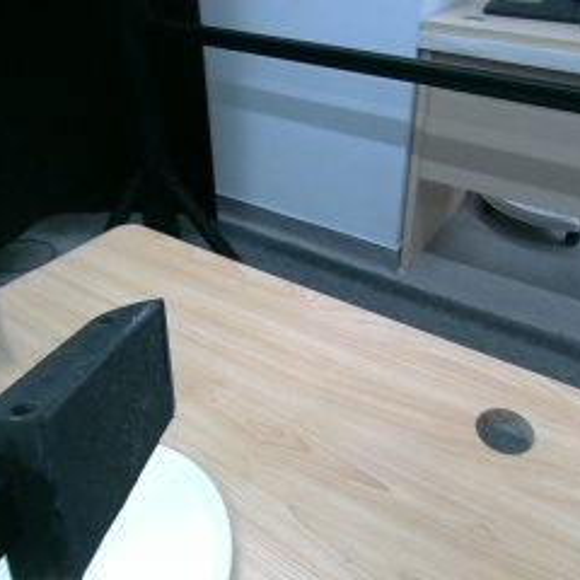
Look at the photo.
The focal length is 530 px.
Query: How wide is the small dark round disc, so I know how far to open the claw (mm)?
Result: 48 mm.
